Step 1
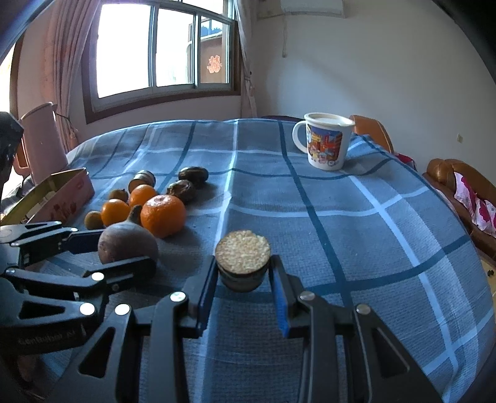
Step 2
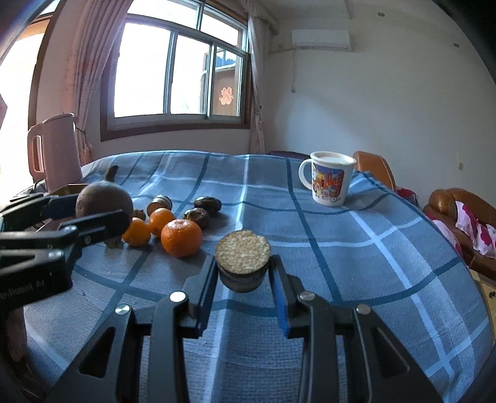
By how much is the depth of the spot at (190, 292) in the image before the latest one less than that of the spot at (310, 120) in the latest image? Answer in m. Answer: 2.11 m.
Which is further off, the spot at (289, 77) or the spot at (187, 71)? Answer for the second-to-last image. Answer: The spot at (289, 77).
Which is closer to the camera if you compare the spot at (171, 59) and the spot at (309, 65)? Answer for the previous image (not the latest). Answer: The spot at (171, 59).
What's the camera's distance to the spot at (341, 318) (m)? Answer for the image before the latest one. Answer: 0.06 m.
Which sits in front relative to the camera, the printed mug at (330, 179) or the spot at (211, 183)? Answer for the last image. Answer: The printed mug at (330, 179).
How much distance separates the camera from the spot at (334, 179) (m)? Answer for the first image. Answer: 0.29 m.
